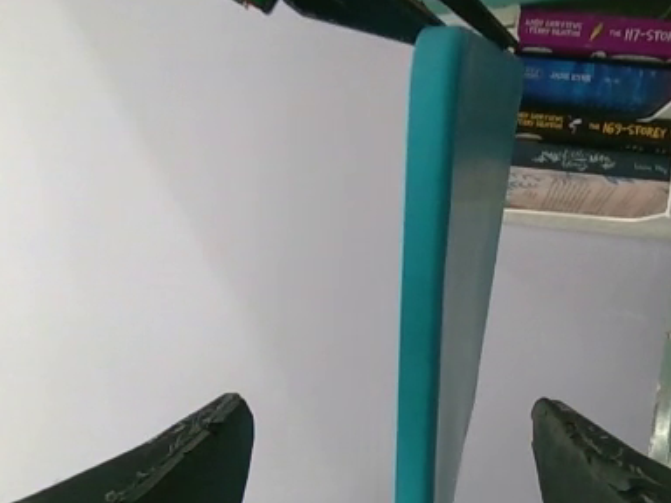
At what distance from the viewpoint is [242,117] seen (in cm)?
76.5

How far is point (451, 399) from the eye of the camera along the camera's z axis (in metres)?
0.204

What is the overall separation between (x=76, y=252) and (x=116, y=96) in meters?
0.178

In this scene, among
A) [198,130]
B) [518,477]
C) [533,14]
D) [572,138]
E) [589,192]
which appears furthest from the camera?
[198,130]

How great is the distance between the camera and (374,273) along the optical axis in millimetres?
739

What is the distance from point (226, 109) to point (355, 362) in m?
0.308

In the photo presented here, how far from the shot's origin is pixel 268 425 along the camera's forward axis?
0.759 meters

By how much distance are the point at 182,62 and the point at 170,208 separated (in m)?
0.159

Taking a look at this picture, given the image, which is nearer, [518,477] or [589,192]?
[589,192]

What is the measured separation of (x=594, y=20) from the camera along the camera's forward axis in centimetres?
48.6

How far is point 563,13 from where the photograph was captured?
0.491 meters

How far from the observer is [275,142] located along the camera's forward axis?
0.759 metres

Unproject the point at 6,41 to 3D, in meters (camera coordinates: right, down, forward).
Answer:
(-0.362, -0.231, 0.813)

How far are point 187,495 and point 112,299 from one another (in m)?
0.723

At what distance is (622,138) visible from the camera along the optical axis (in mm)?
519

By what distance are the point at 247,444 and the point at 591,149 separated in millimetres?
454

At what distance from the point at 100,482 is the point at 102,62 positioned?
0.773 m

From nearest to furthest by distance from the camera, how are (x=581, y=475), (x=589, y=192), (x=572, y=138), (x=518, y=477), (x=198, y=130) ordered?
(x=581, y=475) → (x=572, y=138) → (x=589, y=192) → (x=518, y=477) → (x=198, y=130)

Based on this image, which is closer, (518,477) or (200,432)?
(200,432)

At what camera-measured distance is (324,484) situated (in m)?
0.748

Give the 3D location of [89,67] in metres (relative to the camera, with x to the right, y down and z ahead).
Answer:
(-0.267, -0.200, 0.796)

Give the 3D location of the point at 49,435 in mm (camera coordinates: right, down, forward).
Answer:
(-330, 214, 803)
